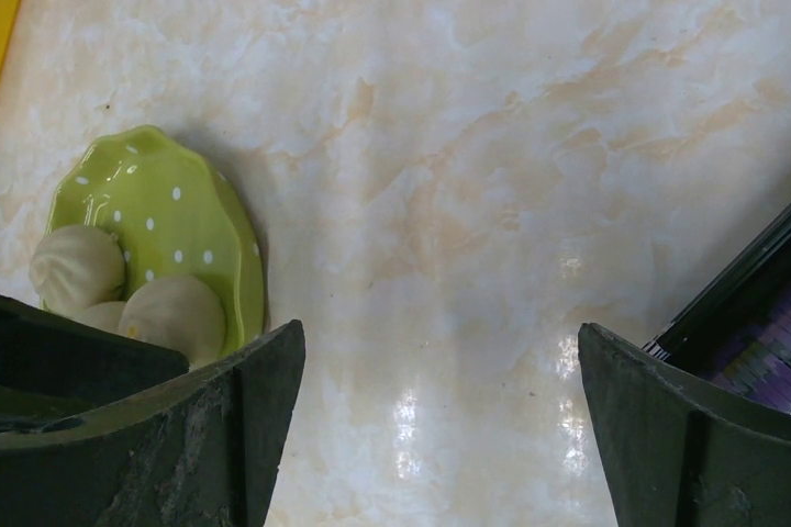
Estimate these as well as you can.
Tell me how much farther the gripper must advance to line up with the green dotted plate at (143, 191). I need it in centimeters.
14.5
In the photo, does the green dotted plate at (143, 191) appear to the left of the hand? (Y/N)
Y.
